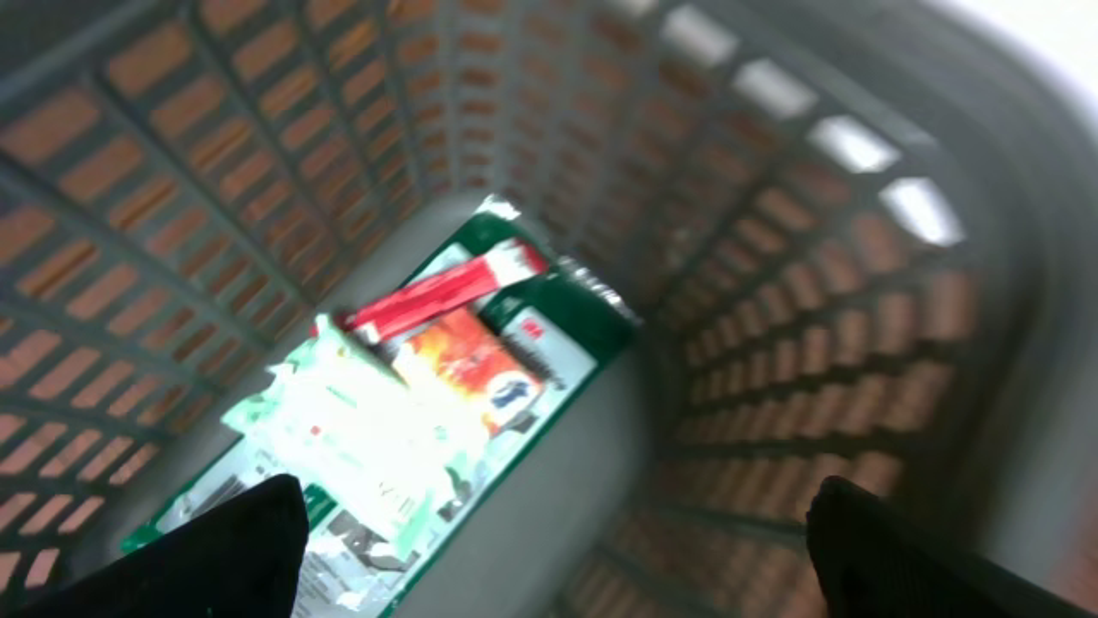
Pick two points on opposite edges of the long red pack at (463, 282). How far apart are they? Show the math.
True size ≈ 13.1 cm
Edge pixels: (350, 331), (536, 251)
Size in the image = √((536 − 350)² + (331 − 251)²) = 202 px
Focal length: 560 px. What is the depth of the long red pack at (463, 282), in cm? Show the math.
Depth = focal length × true size ÷ size in the image = 560 × 13.1 ÷ 202 = 36.3 cm
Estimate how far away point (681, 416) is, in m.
0.36
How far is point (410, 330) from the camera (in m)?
0.35
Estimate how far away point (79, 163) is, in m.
0.19
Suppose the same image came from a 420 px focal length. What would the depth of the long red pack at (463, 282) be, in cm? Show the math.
Depth = focal length × true size ÷ size in the image = 420 × 13.1 ÷ 202 = 27.2 cm
